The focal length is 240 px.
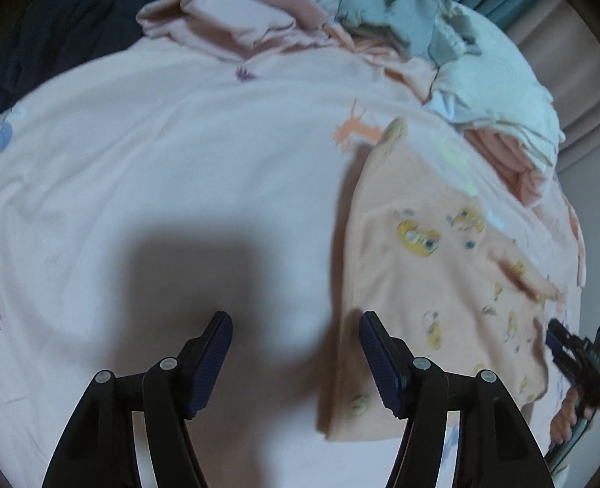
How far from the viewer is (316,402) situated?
0.376 feet

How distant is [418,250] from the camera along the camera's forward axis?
0.162m

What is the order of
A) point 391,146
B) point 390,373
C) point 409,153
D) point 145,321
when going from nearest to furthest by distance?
point 390,373
point 145,321
point 391,146
point 409,153

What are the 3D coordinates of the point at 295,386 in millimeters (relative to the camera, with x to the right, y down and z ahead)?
(-2, 76, 115)

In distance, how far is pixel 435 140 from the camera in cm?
24.8

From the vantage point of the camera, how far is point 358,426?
0.107 meters

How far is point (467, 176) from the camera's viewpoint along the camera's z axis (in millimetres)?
251

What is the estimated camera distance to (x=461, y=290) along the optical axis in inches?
6.32

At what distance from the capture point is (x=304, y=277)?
0.138 m

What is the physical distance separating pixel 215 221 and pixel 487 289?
0.742 feet

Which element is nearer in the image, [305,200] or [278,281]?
[278,281]

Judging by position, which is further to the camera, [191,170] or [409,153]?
[409,153]

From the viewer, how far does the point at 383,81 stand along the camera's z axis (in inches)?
10.42

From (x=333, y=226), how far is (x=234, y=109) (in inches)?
4.51

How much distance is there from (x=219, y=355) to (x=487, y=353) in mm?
202

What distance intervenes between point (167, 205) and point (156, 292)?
0.049 m

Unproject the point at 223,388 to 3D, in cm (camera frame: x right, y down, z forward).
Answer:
(-3.9, 7.2, 10.3)
